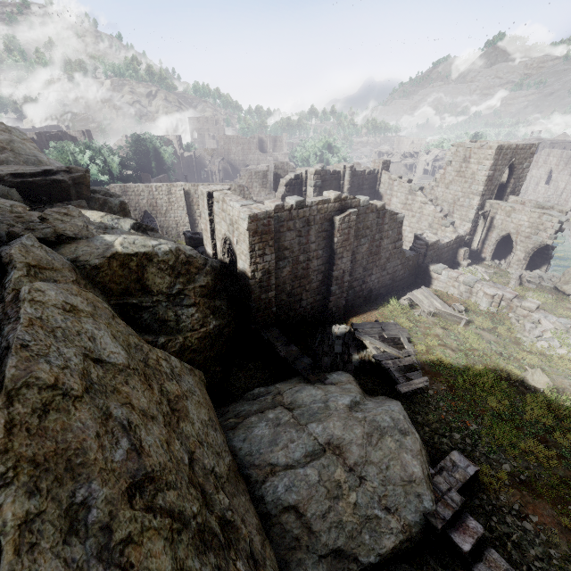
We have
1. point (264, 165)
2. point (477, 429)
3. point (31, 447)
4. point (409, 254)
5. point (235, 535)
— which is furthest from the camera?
point (264, 165)

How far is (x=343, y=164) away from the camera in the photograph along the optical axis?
25.4 metres

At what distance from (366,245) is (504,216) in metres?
16.9

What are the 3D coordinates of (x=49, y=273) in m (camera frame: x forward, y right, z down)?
(7.12, -5.88, -0.30)

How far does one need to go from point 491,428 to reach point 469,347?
17.0ft

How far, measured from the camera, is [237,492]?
676 cm

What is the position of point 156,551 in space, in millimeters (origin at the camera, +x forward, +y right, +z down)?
(3873, -1749, 3613)

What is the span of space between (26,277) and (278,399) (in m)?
8.31

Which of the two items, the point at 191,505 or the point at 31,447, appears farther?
the point at 191,505

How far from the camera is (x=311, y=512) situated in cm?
750

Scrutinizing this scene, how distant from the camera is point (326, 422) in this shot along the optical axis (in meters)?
9.20

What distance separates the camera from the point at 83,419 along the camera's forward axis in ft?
13.9

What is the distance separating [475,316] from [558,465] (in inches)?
383

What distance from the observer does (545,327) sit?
1541cm

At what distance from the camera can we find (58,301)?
216 inches

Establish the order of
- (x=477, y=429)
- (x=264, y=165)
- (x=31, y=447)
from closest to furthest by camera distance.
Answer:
(x=31, y=447) < (x=477, y=429) < (x=264, y=165)

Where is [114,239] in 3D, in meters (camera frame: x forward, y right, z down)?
(9.77, -5.84, -1.57)

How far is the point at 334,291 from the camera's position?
16.5m

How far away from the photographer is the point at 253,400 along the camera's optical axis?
36.4ft

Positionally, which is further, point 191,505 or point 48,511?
point 191,505

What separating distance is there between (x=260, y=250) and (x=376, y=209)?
777 centimetres

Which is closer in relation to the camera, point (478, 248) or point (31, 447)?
point (31, 447)

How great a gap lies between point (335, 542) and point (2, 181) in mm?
18485
